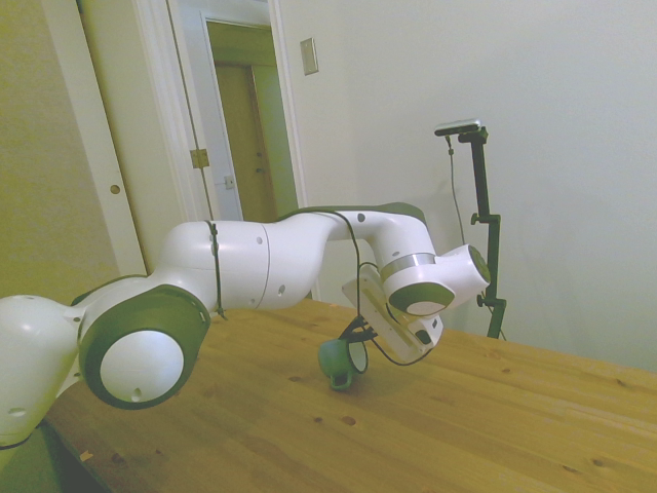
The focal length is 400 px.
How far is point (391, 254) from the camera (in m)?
0.609
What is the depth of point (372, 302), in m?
0.758
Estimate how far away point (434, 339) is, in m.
0.715
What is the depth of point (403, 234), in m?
0.614
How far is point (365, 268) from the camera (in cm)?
75.2
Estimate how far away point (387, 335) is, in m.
0.771
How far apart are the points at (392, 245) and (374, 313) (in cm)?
20.1
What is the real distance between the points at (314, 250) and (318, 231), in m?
0.037
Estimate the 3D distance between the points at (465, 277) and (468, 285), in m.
0.015
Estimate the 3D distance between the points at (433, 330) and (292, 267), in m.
0.370
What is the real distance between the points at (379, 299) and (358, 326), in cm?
9.1
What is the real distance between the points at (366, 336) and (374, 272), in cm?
14.5
